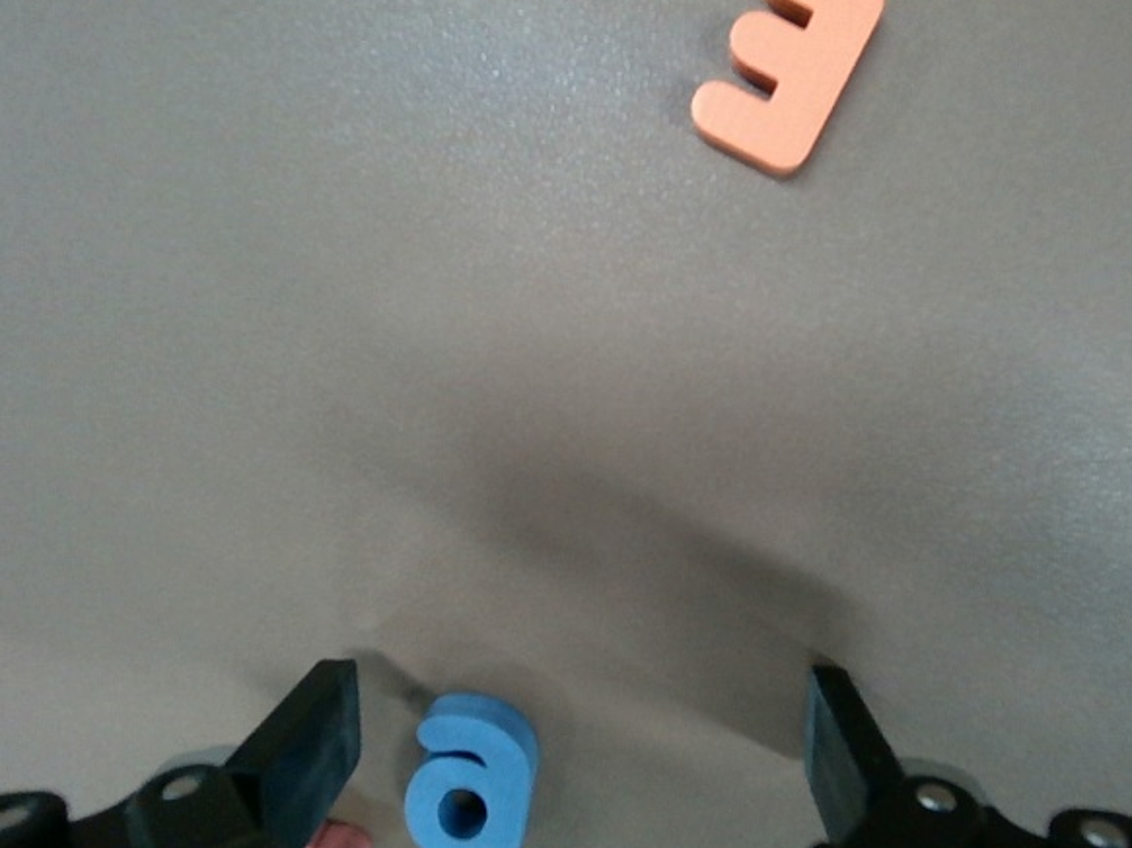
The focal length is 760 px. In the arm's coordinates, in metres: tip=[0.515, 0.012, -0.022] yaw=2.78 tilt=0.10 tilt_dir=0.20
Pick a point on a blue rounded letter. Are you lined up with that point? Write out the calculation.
Blue rounded letter: pixel (469, 808)
Where the gripper would land: (581, 701)
Error right in the picture: about -0.021 m
Error up in the picture: about -0.015 m
Picture right, in the arm's axes = (cos(yaw), sin(yaw)) = (cos(2.78), sin(2.78)) = (-0.935, 0.354)
Picture up, in the arm's axes = (-sin(yaw), cos(yaw)) = (-0.354, -0.935)
Move = error right * picture right + error up * picture up = -0.021 * (-0.935, 0.354) + (-0.015) * (-0.354, -0.935) = (0.025, 0.007) m
New position = tip + move = (0.515, 0.012) + (0.025, 0.007) = (0.540, 0.019) m
Length of the move = sqrt(0.025^2 + 0.007^2) = 0.026 m
Lined up (within 0.02 m)? 0.026 >= 0.02, so no
